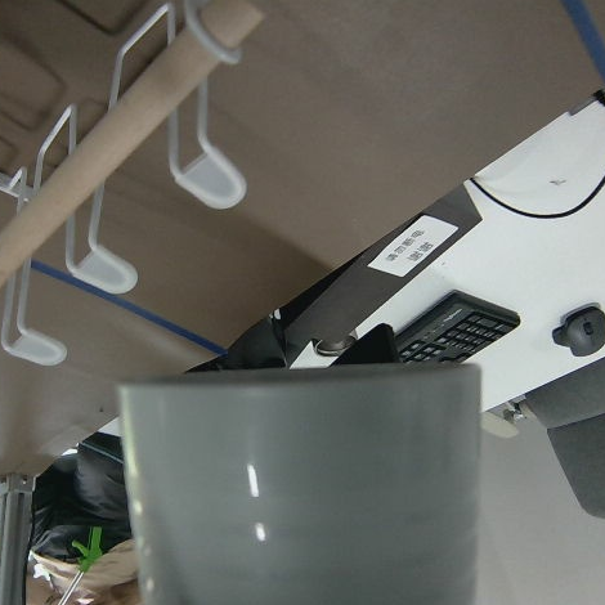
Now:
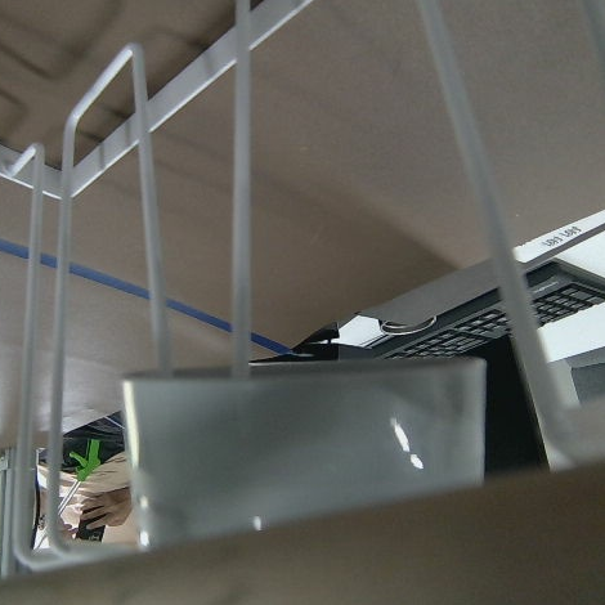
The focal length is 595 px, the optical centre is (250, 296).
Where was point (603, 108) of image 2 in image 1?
[373, 138]
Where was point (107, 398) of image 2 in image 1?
[91, 412]
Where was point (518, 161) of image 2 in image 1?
[335, 178]
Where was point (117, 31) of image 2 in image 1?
[65, 101]
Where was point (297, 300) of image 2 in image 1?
[220, 301]
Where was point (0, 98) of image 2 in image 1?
[2, 143]
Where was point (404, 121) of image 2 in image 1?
[248, 151]
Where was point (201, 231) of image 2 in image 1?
[136, 238]
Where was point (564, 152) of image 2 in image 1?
[364, 170]
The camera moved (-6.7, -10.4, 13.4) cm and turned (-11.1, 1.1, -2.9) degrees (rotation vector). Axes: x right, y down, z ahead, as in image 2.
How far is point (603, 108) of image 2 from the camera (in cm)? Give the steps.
Same point in image 1: (373, 138)
Lens distortion: small
Without the rotation = (373, 138) rotated by (11.1, -1.1, 2.9) degrees = (381, 14)
Disparity in x = 381 − 603 = -222 px
Pixels from centre = 381 − 250 = 131 px
Depth = (focal length × move right − pixels from centre × move ahead) ÷ disparity = (595 × (-6.7) − 131 × 13.4) ÷ (-222) = (-3986.5 − 1755.4) ÷ (-222) = -5741.9 ÷ (-222) = 25.9 cm
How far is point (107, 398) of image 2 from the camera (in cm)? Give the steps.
Same point in image 1: (91, 412)
Lens distortion: small
Without the rotation = (91, 412) rotated by (11.1, -1.1, 2.9) degrees = (79, 287)
Disparity in y = 287 − 398 = -111 px
Pixels from centre = 287 − 296 = -9 px
Depth = (focal length × move down − pixels from centre × move ahead) ÷ disparity = (595 × (-10.4) − (-9) × 13.4) ÷ (-111) = (-6188 − (-120.6)) ÷ (-111) = -6067.4 ÷ (-111) = 54.7 cm
